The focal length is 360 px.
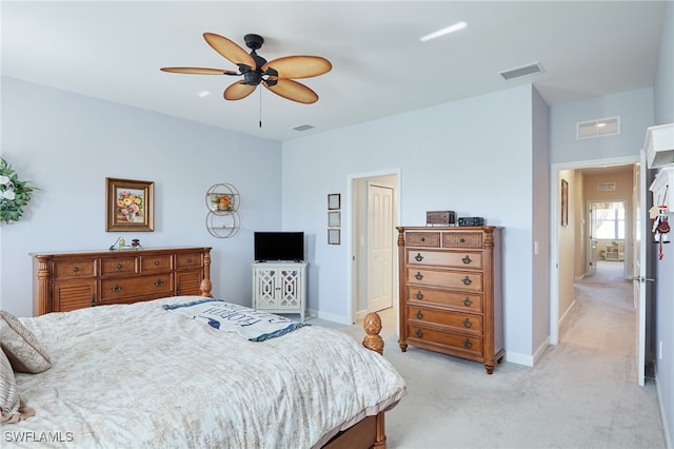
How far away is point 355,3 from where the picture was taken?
2.35 meters

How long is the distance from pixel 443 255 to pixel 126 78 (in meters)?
3.64

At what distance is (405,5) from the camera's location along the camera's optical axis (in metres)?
2.38

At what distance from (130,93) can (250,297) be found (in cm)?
319

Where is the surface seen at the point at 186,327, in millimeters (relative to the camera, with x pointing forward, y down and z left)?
(2229, 632, 923)

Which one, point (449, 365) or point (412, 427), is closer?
point (412, 427)

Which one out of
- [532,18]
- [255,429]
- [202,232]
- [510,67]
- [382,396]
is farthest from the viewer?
[202,232]

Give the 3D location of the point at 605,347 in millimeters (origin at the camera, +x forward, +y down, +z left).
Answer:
(4230, 1433, -3130)

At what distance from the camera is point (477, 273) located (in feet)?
11.8

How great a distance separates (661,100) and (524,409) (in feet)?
8.67

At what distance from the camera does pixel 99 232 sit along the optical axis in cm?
412

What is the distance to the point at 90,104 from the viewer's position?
13.3 feet

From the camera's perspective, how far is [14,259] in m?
3.55

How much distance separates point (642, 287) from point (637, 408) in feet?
3.41

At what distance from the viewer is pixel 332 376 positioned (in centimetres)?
184

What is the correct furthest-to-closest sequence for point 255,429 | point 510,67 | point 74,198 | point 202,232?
point 202,232, point 74,198, point 510,67, point 255,429

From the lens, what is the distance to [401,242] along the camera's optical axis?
4.09m

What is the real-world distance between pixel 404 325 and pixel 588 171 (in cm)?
806

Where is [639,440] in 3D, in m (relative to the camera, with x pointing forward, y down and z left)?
(2.42, 1.44, -2.02)

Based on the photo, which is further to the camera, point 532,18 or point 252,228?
point 252,228

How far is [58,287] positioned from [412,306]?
3.53 meters

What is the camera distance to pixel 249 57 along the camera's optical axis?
8.03 ft

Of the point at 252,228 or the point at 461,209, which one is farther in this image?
the point at 252,228
